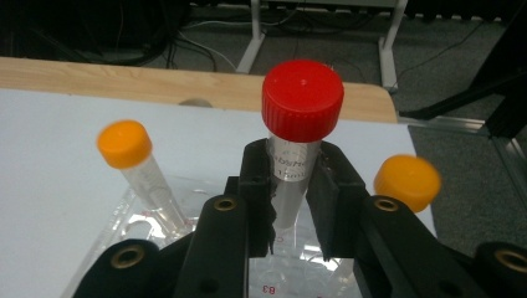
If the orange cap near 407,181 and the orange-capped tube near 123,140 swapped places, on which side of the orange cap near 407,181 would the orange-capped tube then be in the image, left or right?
right
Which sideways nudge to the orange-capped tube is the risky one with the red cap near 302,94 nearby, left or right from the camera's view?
right
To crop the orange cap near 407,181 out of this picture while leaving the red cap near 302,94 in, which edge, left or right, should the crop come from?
right
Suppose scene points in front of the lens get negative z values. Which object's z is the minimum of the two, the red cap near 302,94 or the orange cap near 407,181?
the orange cap
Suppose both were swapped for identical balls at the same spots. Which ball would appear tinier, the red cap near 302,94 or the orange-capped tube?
the orange-capped tube
